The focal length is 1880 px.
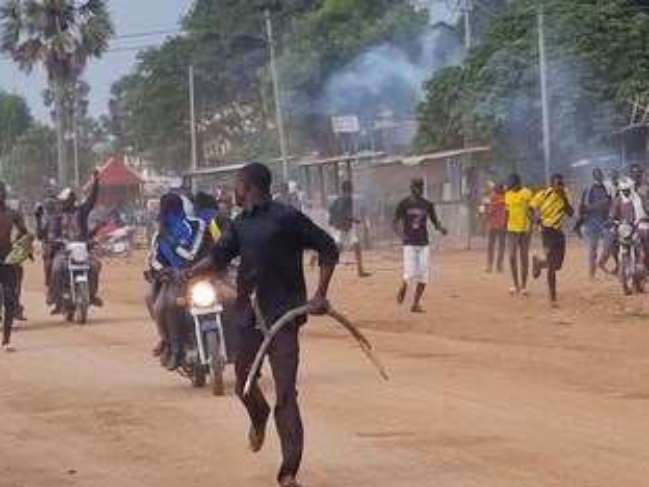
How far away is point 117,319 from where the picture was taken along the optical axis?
2627 cm

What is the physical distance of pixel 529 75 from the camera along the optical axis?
49.5m

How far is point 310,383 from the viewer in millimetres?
16314

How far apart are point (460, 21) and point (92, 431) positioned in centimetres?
6322

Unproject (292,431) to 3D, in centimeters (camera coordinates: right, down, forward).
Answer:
(-18, 107, 1066)

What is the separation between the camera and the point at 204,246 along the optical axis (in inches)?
655

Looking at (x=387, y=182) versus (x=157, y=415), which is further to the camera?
(x=387, y=182)

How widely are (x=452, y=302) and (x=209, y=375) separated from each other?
1043 cm

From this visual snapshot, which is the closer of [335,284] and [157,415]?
[157,415]

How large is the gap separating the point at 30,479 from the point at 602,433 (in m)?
3.69

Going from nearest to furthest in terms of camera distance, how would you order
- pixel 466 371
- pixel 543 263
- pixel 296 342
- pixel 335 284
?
pixel 296 342
pixel 466 371
pixel 543 263
pixel 335 284

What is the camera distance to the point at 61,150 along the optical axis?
71244 mm

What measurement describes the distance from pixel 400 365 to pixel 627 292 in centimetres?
891

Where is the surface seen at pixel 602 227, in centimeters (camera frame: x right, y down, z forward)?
(426, -24, 2917)

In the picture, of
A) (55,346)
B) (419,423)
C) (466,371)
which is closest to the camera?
(419,423)

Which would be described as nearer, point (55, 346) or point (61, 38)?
point (55, 346)

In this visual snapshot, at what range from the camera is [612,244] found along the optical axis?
1072 inches

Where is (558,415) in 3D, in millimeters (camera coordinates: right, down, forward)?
(1656, 1216, 13399)

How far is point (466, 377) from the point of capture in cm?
1640

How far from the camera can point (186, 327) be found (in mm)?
16340

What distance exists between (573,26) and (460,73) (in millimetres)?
4650

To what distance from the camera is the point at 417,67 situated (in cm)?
7775

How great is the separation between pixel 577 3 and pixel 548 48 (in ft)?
9.38
